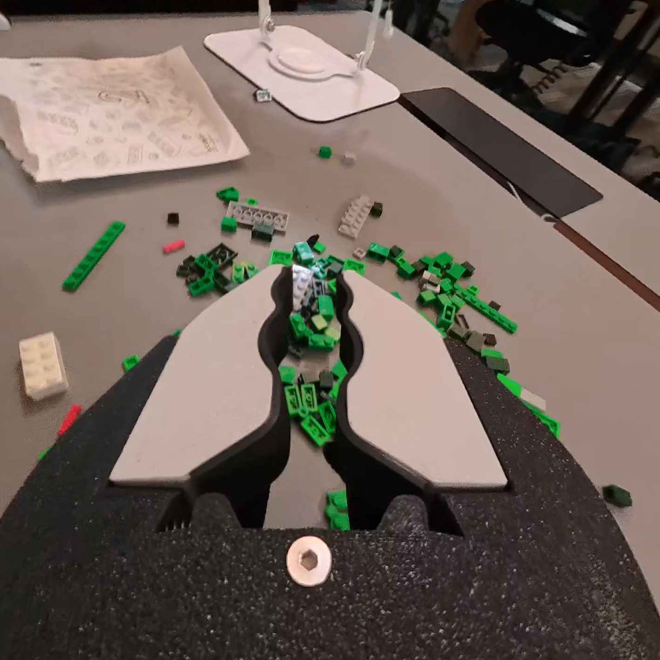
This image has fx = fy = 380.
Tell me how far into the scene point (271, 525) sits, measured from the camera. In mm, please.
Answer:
Depth: 187 millimeters.
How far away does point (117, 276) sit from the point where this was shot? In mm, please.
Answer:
The depth is 241 millimeters.
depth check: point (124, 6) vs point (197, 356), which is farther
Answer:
point (124, 6)
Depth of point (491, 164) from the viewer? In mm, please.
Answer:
I'd estimate 414 millimeters.
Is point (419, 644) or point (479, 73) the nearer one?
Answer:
Point (419, 644), by the look of it.
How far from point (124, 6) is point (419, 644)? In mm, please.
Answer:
Estimated: 686 millimeters.
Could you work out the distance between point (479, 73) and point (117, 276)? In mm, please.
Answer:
The distance is about 2556 millimeters.
